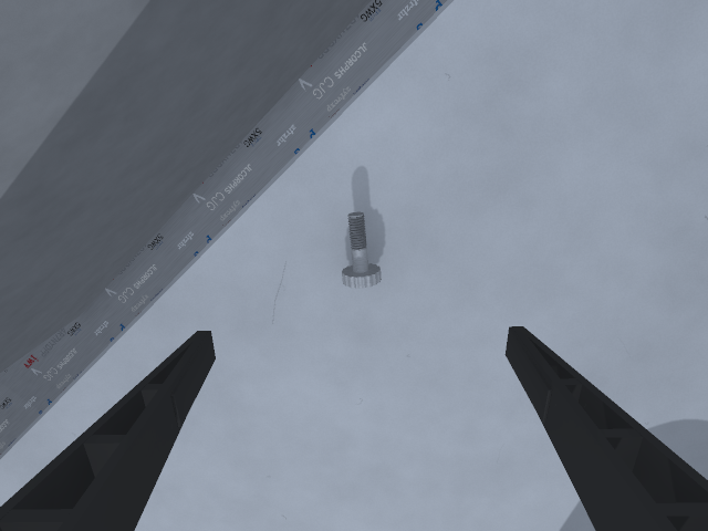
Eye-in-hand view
Prompt: is the surface at (47, 239) closer than 1000 mm to the camera
(Y/N)
Response: Y

Prompt: Estimate the distance between the camera and the bolt at (360, 259). A rough figure will do.
Response: approximately 207 mm

Prompt: How far are the bolt at (360, 259) and the surface at (217, 414) from each other? A rough figure will do.
Response: approximately 135 mm

Prompt: Report the point-to-point distance between the surface at (231, 497) and the surface at (669, 19). A rough figure will do.
Response: approximately 343 mm

